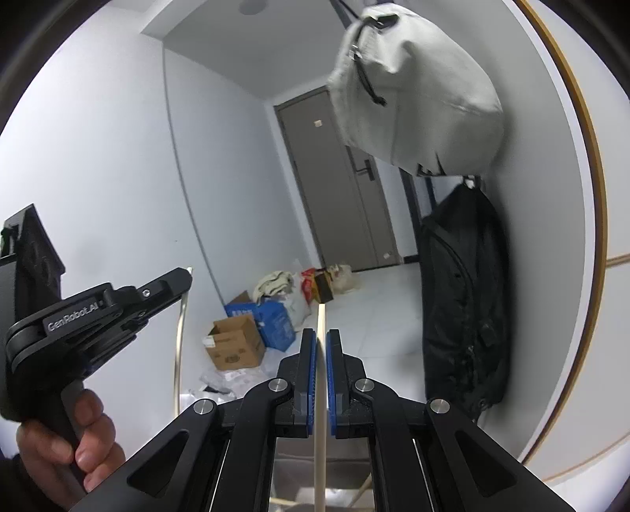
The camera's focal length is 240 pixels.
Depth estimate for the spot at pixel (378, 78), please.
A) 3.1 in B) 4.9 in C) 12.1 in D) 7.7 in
D
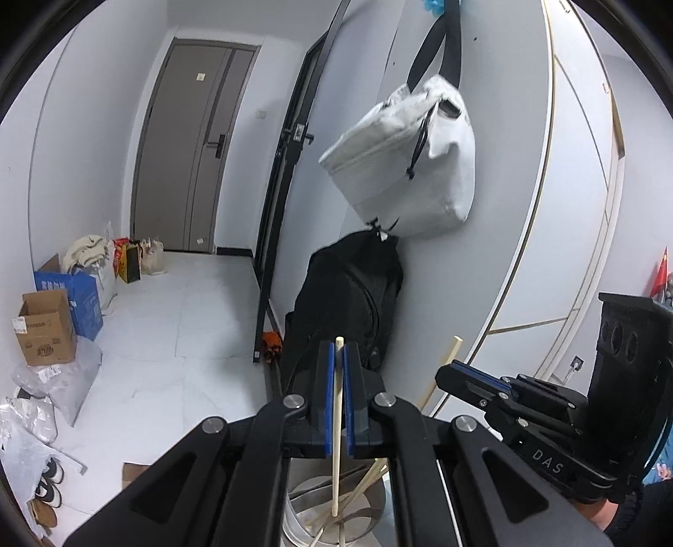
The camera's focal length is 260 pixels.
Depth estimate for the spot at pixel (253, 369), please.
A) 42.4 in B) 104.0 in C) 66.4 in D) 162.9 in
A
